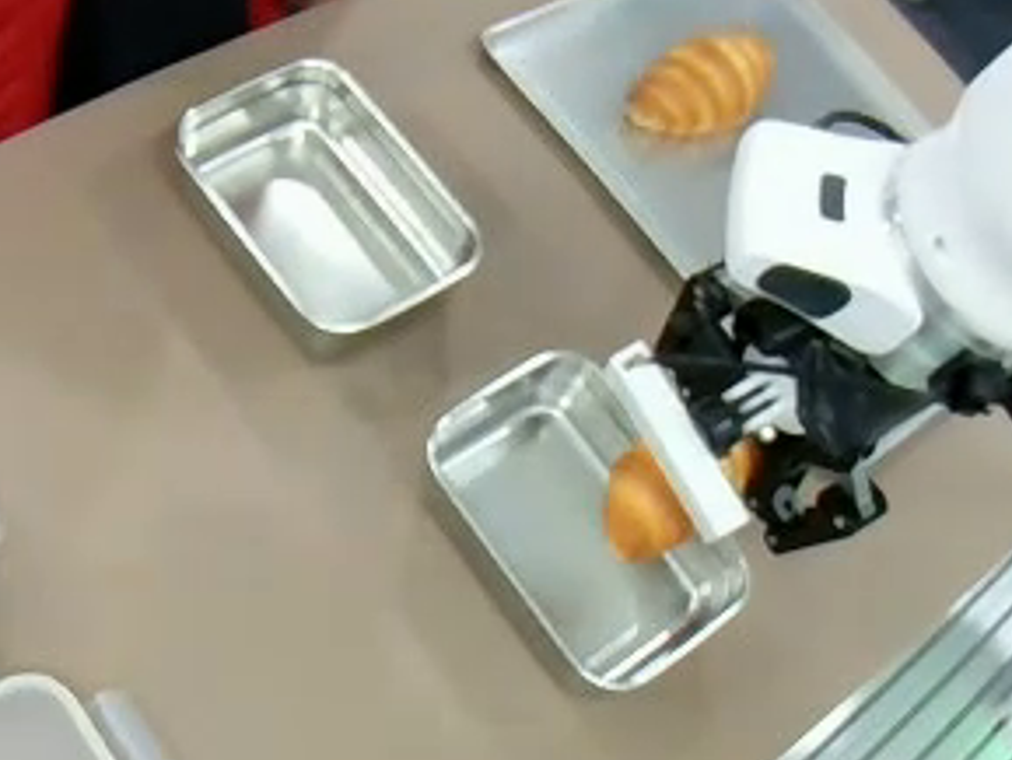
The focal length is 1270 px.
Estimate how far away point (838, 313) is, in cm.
40.9
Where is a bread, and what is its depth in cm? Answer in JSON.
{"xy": [705, 82], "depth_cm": 83.7}
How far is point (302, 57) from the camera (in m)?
0.843
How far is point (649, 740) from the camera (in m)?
0.716
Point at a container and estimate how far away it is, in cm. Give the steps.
Location: (341, 222)
Endpoints: (235, 88), (411, 311)
Apparent size = √((411 - 235)² + (311 - 88)²) = 284 px
Real size ≈ 18.2 cm
Distance from the camera = focal length × real size / apparent size = 1270 × 18.2 / 284 = 81.4 cm
